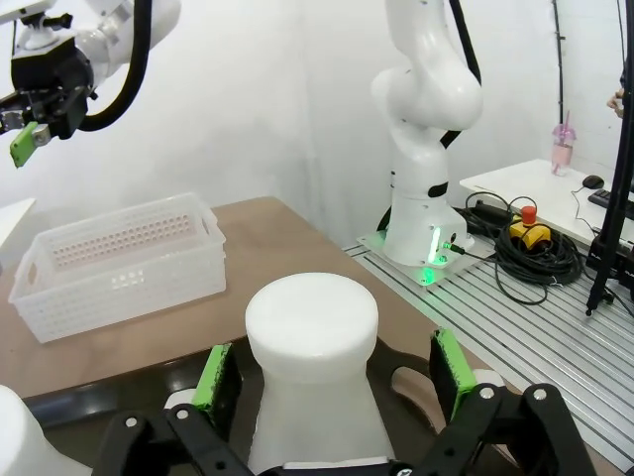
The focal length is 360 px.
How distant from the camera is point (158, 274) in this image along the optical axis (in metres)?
0.380

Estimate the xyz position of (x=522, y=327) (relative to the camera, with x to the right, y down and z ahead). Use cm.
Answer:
(38.7, 15.8, 58.4)

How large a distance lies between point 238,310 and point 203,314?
41 mm

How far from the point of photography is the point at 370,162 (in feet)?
5.444

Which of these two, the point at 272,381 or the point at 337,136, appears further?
the point at 337,136

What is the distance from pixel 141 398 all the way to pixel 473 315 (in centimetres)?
57.5

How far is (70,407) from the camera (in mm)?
247

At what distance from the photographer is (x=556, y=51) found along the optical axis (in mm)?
2082

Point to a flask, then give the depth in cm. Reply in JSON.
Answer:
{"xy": [312, 368], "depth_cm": 11.0}

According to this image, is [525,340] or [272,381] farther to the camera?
[525,340]

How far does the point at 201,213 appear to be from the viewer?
502 millimetres

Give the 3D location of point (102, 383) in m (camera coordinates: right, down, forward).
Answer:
(-0.190, 0.125, 0.264)

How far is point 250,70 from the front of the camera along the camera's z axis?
1.189 metres

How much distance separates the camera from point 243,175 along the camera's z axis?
4.403ft

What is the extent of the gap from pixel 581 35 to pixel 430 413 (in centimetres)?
303.7

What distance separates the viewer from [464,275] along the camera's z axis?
75.8 centimetres

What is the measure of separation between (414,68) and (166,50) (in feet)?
2.768

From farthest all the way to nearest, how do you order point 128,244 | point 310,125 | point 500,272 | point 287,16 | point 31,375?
1. point 310,125
2. point 287,16
3. point 500,272
4. point 128,244
5. point 31,375
